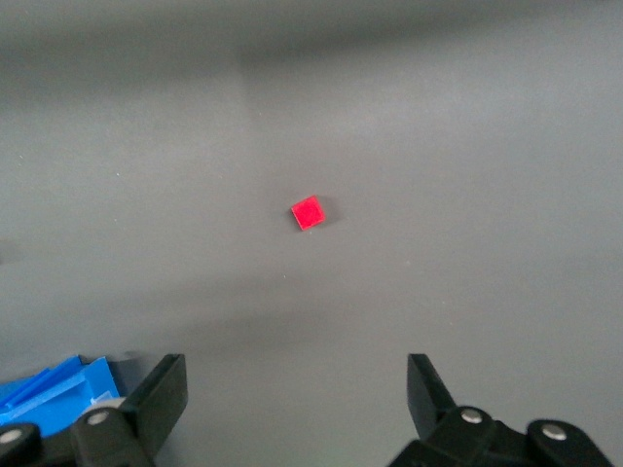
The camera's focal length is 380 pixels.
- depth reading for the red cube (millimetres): 552
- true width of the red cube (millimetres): 44
